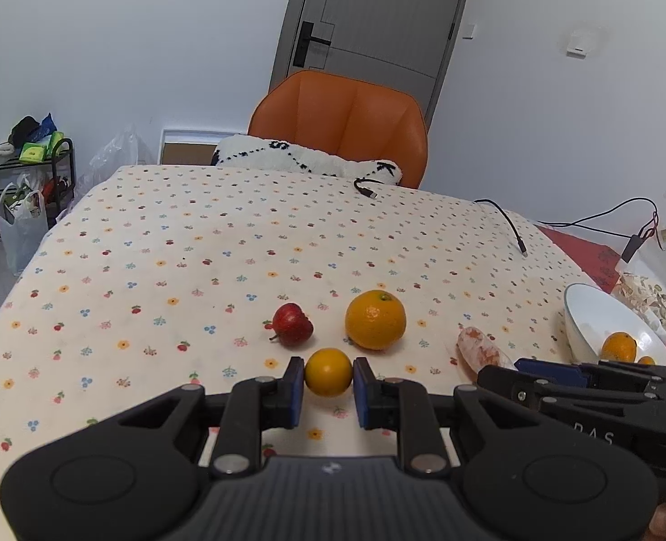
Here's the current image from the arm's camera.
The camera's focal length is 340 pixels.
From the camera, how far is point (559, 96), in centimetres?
Approx. 90.1 centimetres
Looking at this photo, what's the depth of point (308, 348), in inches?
Approx. 8.0 inches
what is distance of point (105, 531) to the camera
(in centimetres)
Approx. 3.2 centimetres
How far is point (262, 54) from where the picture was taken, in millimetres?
Approx. 1321 millimetres
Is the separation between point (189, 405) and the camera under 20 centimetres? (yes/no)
Yes
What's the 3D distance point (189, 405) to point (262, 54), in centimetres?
Approx. 165.6 centimetres
